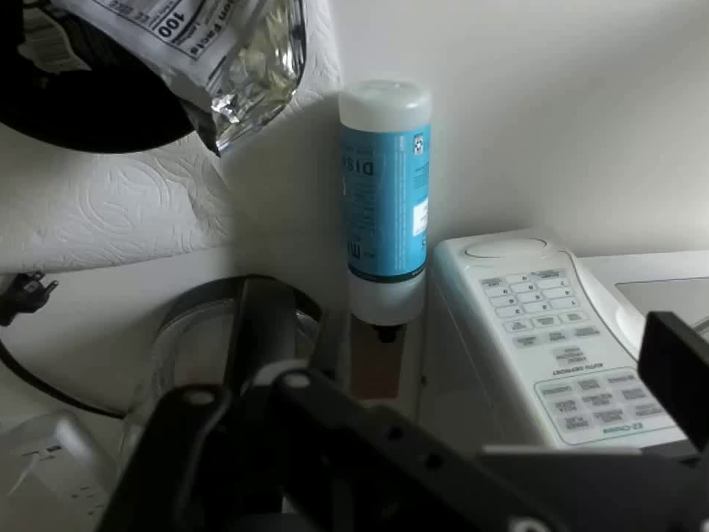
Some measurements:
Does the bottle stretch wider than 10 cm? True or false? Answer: False.
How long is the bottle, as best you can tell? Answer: ~19.8 cm.
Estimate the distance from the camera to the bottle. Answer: ~34.2 cm.
